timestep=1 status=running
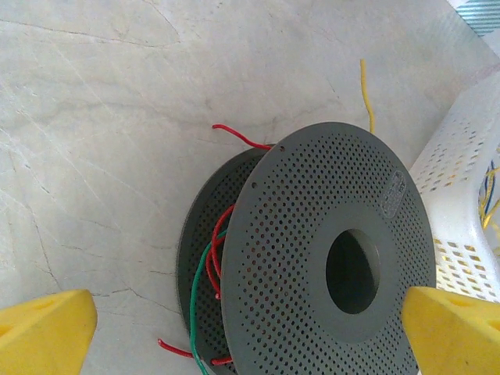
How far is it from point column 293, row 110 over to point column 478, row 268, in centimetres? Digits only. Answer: 19.6
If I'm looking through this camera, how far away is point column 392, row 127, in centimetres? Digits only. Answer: 35.7
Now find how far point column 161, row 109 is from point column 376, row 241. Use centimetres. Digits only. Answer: 17.7
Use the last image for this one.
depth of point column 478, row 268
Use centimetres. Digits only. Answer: 23.5
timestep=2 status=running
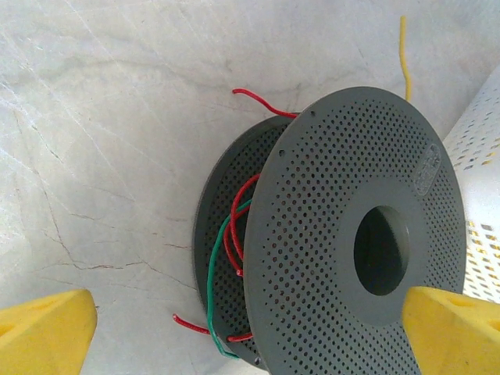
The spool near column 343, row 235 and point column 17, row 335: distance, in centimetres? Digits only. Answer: 14.5
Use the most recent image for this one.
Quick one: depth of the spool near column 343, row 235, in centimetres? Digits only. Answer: 16.7
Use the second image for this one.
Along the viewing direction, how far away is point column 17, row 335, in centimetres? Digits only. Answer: 6.5
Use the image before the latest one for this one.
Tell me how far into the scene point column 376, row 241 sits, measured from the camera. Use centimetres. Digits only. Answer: 21.5
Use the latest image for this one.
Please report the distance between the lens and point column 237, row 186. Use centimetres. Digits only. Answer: 20.8
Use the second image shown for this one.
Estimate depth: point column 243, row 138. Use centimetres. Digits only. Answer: 21.3
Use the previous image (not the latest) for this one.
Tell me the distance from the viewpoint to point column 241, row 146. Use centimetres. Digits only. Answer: 24.4
